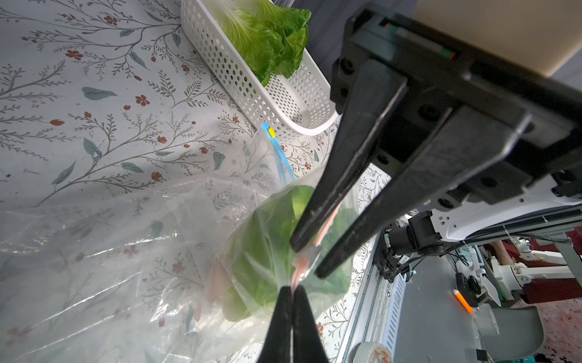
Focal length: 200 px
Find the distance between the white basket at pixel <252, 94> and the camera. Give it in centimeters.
Roughly 35.2 cm.
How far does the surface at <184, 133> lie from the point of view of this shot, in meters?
The depth is 0.306 m.
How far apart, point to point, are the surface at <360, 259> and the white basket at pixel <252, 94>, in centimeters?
Around 38.6 cm, point to point.
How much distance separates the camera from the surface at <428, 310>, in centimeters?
Roughly 54.3 cm from the viewpoint.
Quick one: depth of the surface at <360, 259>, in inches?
It's roughly 17.7 in from the lens.
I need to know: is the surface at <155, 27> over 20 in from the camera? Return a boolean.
false
